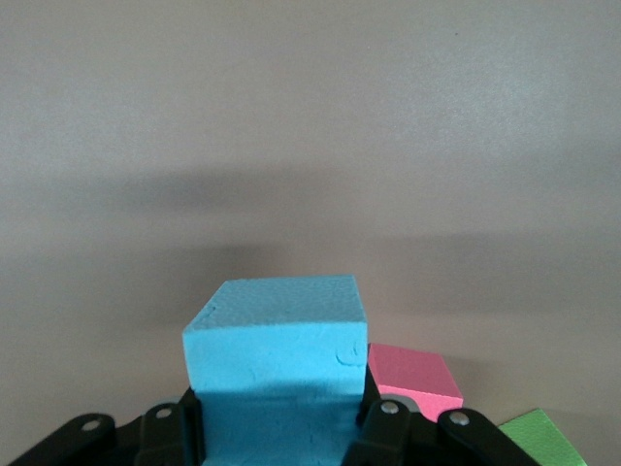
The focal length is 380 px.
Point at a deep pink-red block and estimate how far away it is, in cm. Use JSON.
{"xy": [412, 374], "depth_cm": 28.2}
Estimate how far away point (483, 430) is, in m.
0.100
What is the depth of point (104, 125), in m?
0.288
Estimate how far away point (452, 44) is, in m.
0.260
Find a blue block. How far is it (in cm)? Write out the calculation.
Position in the image: (275, 347)
Opposite edges: (188, 370), (364, 370)
Size in the image = 364 − 188 = 176 px
True size ≈ 5.4 cm
Depth = focal length × true size ÷ size in the image = 380 × 5.4 ÷ 176 = 11.7 cm
